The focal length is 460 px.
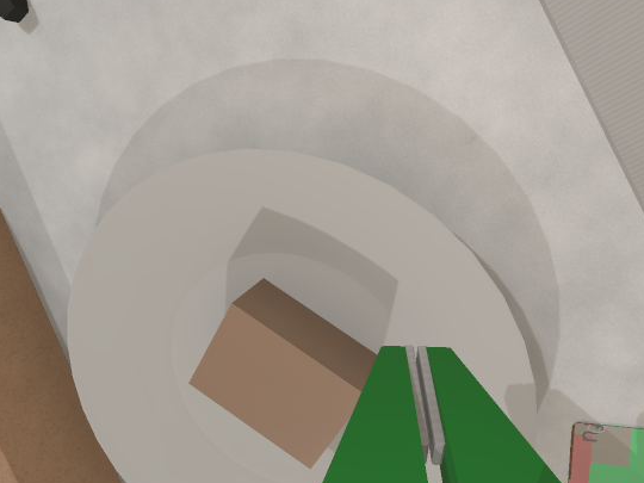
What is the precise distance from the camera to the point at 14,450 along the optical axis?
0.873 feet

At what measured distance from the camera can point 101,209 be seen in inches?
10.56

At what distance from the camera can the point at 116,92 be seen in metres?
0.246

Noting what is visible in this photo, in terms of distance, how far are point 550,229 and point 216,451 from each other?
0.228 meters

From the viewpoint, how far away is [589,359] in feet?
0.680

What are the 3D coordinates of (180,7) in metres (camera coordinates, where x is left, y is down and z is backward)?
(0.066, -0.110, -0.224)

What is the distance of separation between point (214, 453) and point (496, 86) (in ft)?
0.841

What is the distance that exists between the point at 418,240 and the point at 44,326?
24.4 cm

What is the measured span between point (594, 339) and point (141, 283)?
0.230 meters

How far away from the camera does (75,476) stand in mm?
295

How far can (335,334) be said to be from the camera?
0.232 metres

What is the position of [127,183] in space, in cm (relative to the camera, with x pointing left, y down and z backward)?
(10.6, -3.2, -25.8)

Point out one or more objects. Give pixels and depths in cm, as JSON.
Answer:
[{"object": "card", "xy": [635, 478], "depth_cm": 21.4}, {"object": "block", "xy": [284, 371], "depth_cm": 21.3}, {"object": "plate", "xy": [315, 257], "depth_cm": 23.1}, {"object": "box", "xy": [22, 407], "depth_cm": 27.5}]

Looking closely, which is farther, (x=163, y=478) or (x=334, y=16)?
(x=163, y=478)

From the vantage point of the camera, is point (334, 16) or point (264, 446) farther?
point (264, 446)

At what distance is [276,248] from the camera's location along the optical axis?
0.774 feet

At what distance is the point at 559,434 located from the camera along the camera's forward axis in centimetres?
22.1
